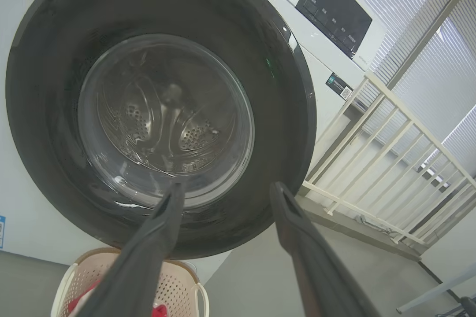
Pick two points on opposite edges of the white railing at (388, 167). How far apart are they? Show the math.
Real size: about 95.5 cm
Edge pixels: (344, 212), (427, 129)
Apparent size = sqrt((427 - 344)^2 + (212 - 129)^2) = 117 px
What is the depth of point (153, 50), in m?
0.35
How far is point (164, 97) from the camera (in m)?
0.41
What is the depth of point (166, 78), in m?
0.39
